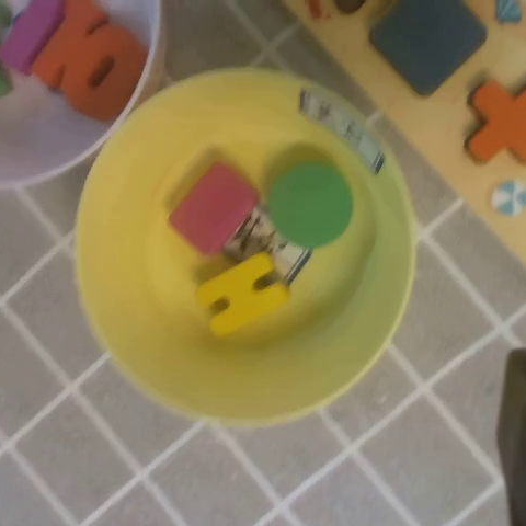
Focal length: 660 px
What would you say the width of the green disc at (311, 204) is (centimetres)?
About 3.2 cm.
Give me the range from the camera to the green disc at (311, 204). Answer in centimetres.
About 26.1 cm.
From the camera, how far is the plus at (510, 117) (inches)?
About 9.9 in.
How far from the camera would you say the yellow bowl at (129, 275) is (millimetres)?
About 263 mm.
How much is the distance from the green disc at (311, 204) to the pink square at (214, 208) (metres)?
About 0.039 m.
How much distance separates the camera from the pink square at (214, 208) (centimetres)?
About 26.5 cm.
